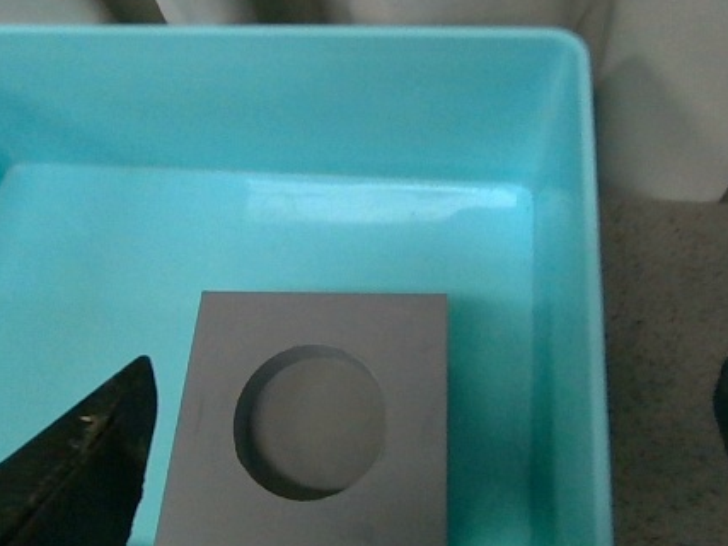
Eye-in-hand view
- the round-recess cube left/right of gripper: Left
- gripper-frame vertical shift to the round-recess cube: Down: 109 millimetres
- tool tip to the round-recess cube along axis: 83 millimetres
